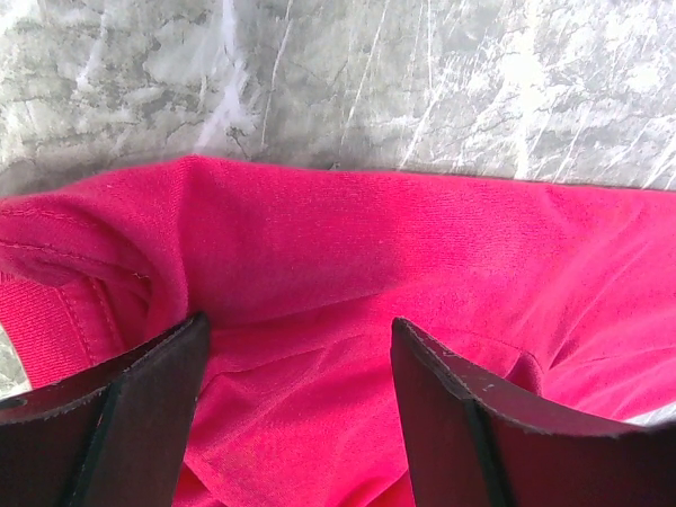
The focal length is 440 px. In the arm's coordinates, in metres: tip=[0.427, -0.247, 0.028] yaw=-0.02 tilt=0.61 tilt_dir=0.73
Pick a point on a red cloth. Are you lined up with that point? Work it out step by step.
Red cloth: pixel (542, 281)
Spot straight below the gripper: (291, 319)
Error right in the image ~ 0.132 m
Error up in the image ~ -0.015 m, after correcting for the viewing angle (in raw pixels, the point is above the landing spot)
Image right, in the arm's axes = (cos(yaw), sin(yaw)) = (cos(-0.02), sin(-0.02)) = (1.000, -0.020)
Image up, in the arm's axes = (-sin(yaw), cos(yaw)) = (0.020, 1.000)
Move = error right * image right + error up * image up = 0.132 * (1.000, -0.020) + (-0.015) * (0.020, 1.000) = (0.132, -0.018) m
New position = tip + move = (0.427, -0.247) + (0.132, -0.018) = (0.559, -0.265) m
Distance to move = sqrt(0.132**2 + (-0.018)**2) = 0.133 m
Lined up (within 0.02 m)? 0.133 >= 0.02, so no
